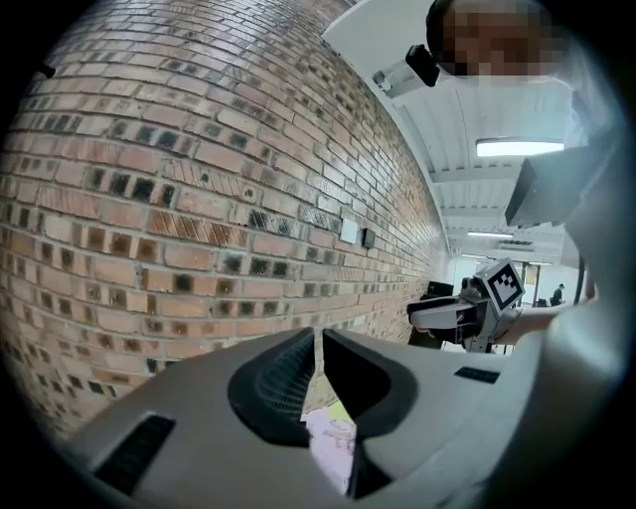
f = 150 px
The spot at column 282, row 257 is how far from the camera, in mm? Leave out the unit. 439
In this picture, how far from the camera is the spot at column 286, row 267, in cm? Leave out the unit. 45.1
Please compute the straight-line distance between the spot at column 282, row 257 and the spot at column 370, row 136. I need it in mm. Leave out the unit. 819
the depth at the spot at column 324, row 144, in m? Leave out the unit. 0.491
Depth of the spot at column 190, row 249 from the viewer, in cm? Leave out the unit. 28.2
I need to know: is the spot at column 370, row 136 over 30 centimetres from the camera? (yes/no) Yes
